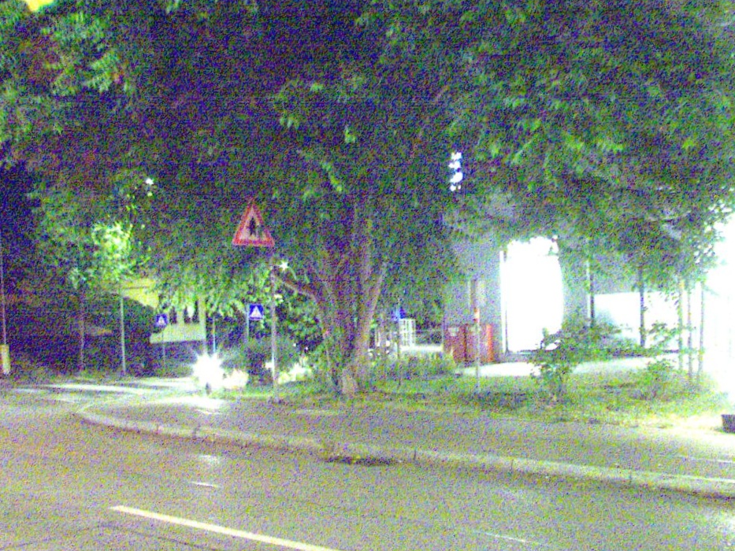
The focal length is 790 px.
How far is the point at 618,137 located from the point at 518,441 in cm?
341

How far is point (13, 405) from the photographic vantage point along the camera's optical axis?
16.3 meters

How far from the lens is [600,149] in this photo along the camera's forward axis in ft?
29.6

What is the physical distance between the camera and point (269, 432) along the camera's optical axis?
9.63m

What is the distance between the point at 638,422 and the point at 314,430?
3847 millimetres

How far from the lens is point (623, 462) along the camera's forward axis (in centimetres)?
741

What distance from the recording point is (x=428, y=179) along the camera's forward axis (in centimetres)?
1076

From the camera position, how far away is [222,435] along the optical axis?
9873mm

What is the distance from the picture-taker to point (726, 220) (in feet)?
39.8

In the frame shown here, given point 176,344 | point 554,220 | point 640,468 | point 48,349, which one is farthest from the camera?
point 176,344

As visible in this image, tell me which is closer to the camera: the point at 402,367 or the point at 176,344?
the point at 402,367

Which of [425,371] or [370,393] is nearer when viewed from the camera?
[370,393]

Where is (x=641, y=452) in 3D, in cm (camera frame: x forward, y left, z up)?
(786, -264, -168)

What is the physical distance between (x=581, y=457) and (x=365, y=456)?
228 cm

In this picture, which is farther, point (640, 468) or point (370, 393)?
point (370, 393)

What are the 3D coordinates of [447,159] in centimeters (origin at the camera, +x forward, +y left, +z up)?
(1068, -103, 148)

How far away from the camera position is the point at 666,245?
10.6 m

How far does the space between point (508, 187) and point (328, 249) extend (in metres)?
3.37

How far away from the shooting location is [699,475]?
275 inches

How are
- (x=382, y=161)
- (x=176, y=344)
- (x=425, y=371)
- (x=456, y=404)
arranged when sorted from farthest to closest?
(x=176, y=344) → (x=425, y=371) → (x=456, y=404) → (x=382, y=161)

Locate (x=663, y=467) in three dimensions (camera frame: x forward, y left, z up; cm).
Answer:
(722, -262, -168)

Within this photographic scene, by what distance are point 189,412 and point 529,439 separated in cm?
557

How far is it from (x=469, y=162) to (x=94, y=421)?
24.1 feet
